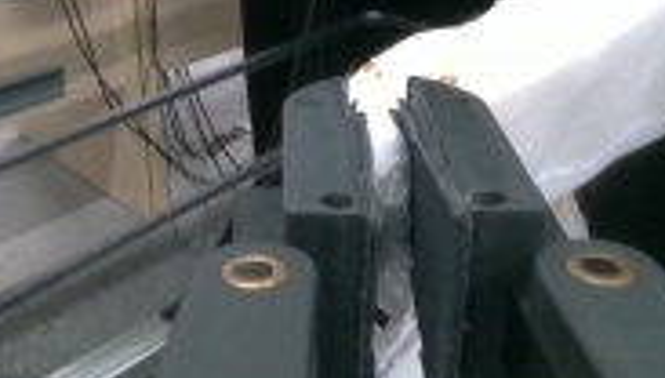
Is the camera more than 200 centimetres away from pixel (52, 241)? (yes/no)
No.

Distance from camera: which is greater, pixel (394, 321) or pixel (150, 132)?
Pixel (150, 132).

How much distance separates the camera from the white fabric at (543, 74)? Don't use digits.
Twelve centimetres.

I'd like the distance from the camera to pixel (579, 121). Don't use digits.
Thirteen centimetres.

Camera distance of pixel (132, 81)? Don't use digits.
One hundred fifty-seven centimetres.

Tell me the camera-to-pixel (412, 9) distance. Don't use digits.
One hundred forty-seven centimetres.

